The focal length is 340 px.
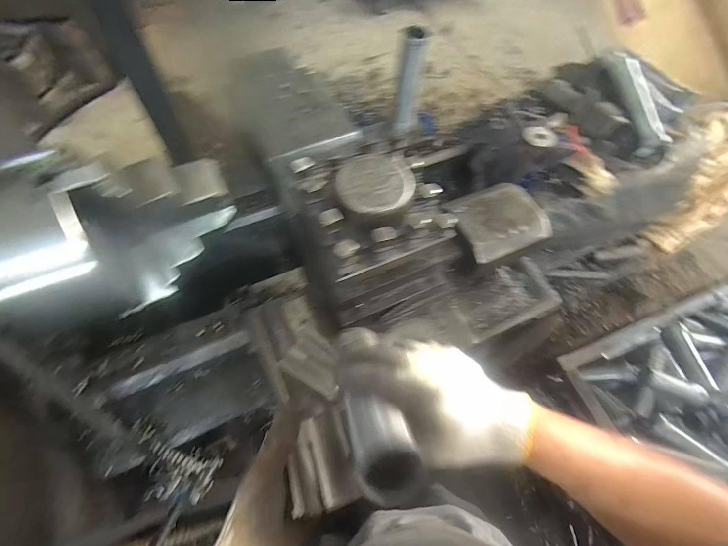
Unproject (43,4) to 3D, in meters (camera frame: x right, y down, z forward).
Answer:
(-1.534, -1.285, 1.637)

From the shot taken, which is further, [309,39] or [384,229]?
[309,39]

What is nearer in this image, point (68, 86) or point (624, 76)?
point (624, 76)

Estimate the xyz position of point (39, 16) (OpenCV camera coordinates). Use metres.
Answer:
(-1.555, -1.230, 1.639)

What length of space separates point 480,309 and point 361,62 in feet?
6.820

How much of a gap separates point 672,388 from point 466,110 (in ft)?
5.746

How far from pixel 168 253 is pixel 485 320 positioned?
0.465m

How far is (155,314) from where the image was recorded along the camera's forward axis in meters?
0.591

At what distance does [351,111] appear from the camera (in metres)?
1.965

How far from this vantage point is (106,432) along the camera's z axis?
51.9cm

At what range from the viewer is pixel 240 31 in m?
2.127

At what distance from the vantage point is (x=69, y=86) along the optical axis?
5.741ft

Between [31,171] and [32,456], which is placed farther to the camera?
[32,456]

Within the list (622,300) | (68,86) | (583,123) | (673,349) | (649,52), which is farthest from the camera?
(68,86)

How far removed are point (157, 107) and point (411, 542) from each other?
3.351 feet

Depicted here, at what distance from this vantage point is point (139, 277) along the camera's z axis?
43.1cm

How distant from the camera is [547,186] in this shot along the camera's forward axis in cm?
70.7

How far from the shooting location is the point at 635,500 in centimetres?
26.7

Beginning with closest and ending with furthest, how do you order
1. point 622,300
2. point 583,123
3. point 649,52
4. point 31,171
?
point 31,171
point 583,123
point 649,52
point 622,300

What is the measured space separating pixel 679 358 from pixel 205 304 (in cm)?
118.9

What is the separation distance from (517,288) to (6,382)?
720mm

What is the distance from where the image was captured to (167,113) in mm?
876

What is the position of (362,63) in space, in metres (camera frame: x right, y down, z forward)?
(-0.008, -1.293, 2.109)
